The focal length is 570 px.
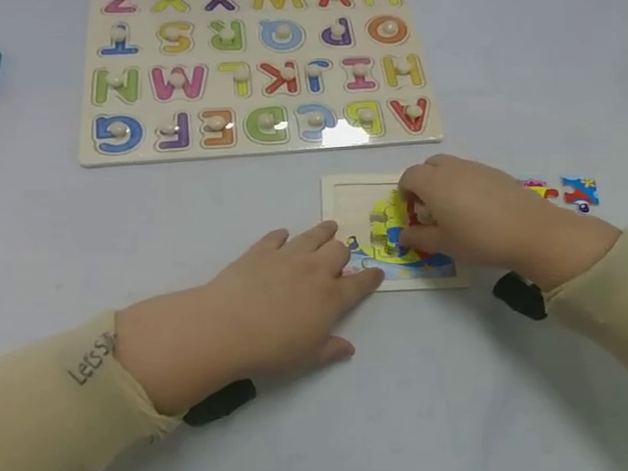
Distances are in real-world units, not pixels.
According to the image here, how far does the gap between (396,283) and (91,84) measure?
31.8cm

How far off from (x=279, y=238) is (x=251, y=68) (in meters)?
0.203

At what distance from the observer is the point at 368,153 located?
48.2 centimetres

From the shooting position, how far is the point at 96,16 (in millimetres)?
537

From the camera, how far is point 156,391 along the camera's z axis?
28.8 cm

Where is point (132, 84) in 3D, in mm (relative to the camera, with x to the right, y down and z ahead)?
(-153, -144, 503)

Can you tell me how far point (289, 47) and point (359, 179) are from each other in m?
0.163

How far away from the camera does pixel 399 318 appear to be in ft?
1.388

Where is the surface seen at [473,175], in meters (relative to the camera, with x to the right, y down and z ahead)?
(0.103, -0.042, 0.357)

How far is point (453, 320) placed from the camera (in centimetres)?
42.4

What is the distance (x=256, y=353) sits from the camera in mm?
310

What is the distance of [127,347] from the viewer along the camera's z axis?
291 millimetres

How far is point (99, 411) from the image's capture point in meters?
0.283

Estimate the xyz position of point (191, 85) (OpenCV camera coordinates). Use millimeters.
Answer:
(-105, -145, 504)

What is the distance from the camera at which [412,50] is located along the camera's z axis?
521 mm
